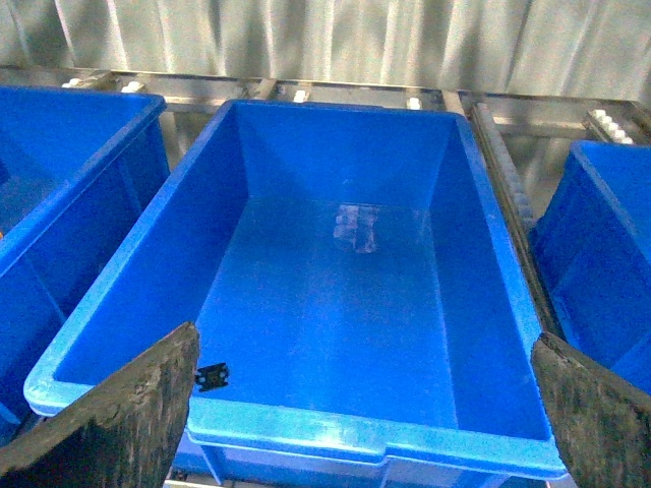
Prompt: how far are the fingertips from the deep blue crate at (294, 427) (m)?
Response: Approximately 0.155 m

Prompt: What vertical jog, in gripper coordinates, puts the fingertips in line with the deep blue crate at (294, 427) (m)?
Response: Down: 0.134 m

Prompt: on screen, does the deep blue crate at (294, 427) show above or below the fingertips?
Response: Below

